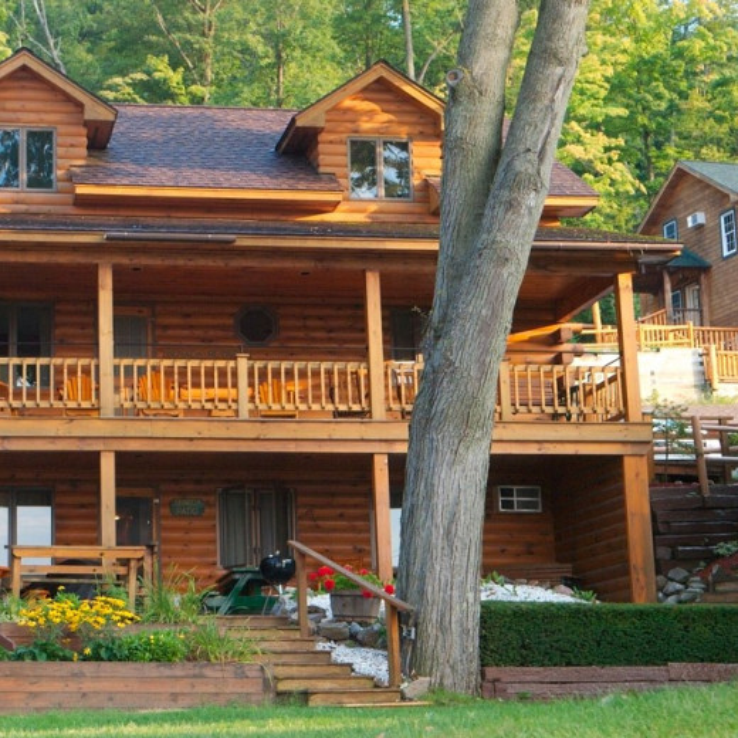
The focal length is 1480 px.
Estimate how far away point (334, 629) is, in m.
15.891
